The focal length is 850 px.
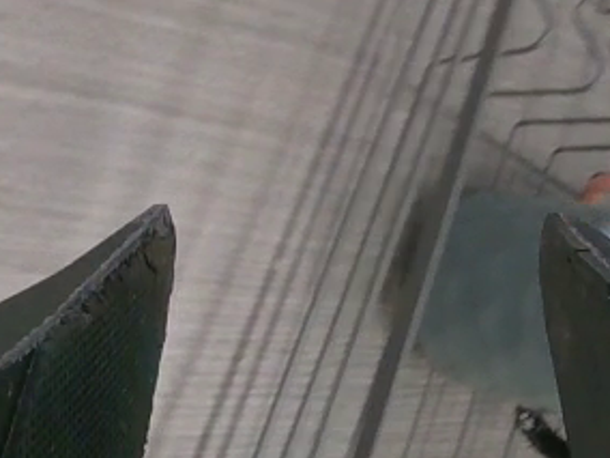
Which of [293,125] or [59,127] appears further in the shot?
[293,125]

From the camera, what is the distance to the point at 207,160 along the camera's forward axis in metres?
0.342

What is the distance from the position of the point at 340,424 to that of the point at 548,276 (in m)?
0.259

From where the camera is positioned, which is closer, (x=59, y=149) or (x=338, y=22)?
(x=59, y=149)

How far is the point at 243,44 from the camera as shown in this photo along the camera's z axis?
346 millimetres

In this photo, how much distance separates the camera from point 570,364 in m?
0.127

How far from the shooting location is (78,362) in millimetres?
102

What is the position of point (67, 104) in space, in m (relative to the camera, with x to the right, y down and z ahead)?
(-0.086, -0.046, 0.313)

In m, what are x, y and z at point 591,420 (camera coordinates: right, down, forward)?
(0.039, 0.026, 0.116)

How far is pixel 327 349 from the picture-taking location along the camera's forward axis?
377mm

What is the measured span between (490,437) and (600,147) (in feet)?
0.548

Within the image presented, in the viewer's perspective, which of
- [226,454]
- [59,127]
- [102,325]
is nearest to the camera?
[102,325]

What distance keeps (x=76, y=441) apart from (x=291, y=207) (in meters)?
0.263

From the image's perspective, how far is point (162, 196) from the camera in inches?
13.15

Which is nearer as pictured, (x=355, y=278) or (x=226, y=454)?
(x=226, y=454)

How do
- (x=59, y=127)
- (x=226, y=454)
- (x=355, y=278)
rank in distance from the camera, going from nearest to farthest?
(x=59, y=127)
(x=226, y=454)
(x=355, y=278)

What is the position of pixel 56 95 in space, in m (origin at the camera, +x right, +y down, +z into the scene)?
(-0.090, -0.049, 0.311)

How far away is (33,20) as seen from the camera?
305 mm

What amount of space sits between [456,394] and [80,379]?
0.333m

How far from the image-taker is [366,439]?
10.10 inches

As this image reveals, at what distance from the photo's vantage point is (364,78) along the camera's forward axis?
377 mm

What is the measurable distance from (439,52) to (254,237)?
0.424 ft

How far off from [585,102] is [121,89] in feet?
0.849
